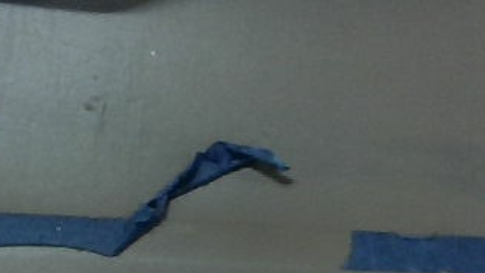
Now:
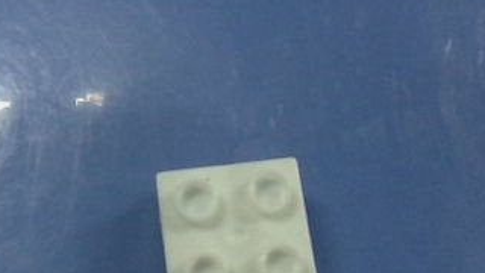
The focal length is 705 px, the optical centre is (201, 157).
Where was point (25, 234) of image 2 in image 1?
out of view
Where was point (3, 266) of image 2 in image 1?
out of view
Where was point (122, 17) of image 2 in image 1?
out of view
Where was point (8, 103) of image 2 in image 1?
out of view
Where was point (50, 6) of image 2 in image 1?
out of view
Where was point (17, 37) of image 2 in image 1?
out of view
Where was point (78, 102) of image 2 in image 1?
out of view
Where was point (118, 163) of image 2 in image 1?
out of view
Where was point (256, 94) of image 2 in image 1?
out of view
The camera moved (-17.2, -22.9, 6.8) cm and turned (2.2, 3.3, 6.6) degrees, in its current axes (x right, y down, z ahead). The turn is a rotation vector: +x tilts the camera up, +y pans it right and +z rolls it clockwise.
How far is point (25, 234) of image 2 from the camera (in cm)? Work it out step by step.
In image 1: out of view, so can't triangulate
Estimated depth ≈ 17.0 cm
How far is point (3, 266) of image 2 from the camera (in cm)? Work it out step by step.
In image 1: out of view, so can't triangulate
Estimated depth ≈ 16.7 cm
